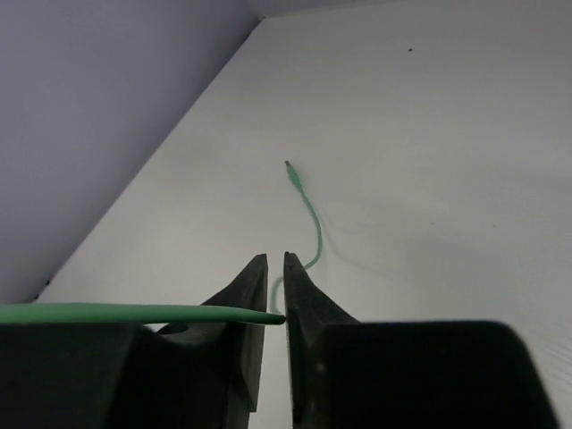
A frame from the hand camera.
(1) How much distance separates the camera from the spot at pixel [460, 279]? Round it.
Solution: 0.24 meters
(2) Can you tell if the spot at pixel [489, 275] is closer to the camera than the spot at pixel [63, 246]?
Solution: yes
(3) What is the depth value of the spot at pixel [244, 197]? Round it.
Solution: 0.42 meters
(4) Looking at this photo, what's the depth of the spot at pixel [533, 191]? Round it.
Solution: 0.25 meters
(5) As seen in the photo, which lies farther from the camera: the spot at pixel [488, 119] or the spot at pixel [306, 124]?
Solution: the spot at pixel [306, 124]
